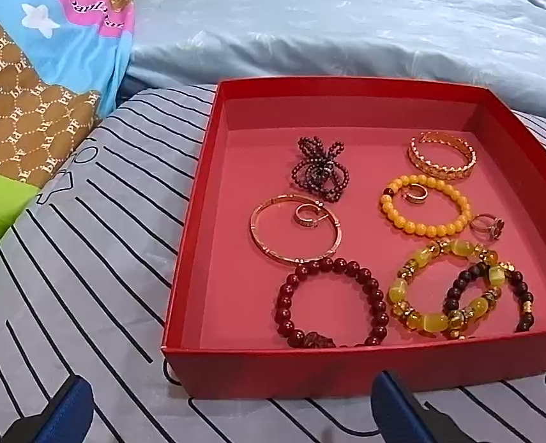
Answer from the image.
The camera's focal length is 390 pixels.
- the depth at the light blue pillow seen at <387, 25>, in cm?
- 48.2 cm
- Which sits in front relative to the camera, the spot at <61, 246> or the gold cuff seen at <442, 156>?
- the spot at <61, 246>
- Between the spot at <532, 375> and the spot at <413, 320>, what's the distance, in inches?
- 3.0 in
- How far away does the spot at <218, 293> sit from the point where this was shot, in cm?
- 21.1 cm
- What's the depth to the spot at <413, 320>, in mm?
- 188 mm
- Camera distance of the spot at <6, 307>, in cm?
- 20.5 cm
